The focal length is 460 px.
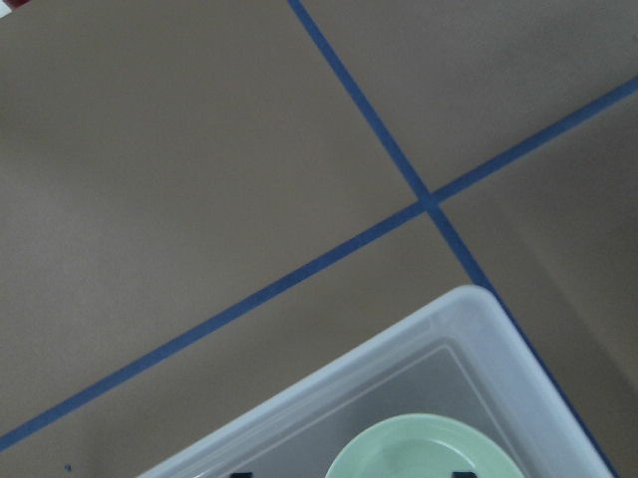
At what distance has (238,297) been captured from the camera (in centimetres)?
34.3

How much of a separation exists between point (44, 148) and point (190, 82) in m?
0.143

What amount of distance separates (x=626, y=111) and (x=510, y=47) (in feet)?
0.324

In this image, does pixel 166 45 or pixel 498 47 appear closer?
pixel 498 47

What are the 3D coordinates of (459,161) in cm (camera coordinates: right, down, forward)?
(10.5, -6.0, 34.8)

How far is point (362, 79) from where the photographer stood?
0.382 m

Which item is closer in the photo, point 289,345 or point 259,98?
point 289,345

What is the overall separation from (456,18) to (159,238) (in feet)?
0.993

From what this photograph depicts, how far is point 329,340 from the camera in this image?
32.3 cm

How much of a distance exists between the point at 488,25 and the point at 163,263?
32.5 cm

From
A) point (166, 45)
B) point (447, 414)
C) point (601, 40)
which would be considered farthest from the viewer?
point (166, 45)

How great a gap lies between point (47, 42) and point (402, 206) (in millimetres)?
379

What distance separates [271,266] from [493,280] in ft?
0.520

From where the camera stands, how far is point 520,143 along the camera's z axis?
34.4 cm

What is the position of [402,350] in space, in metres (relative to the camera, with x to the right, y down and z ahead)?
(0.056, 0.074, 0.312)

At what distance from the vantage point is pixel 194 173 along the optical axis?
379 mm

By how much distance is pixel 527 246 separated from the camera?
0.322 m

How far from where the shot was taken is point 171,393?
0.329 metres

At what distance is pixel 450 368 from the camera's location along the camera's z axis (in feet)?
0.998

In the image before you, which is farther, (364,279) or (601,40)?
(601,40)

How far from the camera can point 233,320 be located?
13.30 inches

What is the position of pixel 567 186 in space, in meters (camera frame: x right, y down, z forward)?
(0.178, -0.039, 0.330)

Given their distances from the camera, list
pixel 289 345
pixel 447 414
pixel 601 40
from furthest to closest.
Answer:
pixel 601 40 > pixel 289 345 > pixel 447 414
